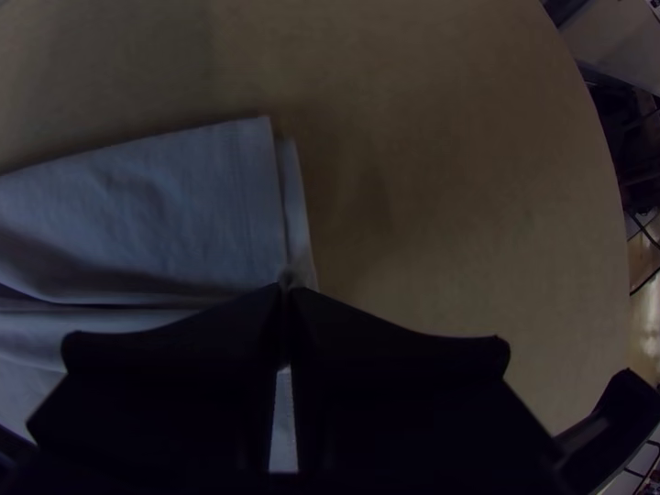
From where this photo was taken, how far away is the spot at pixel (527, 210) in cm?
15cm.
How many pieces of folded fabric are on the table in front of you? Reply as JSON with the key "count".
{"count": 1}
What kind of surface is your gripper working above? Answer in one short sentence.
It is above a plain, light brown tabletop with a curved edge.
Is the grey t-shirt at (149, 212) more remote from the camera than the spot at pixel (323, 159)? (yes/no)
No.
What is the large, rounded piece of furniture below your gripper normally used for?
Putting things on
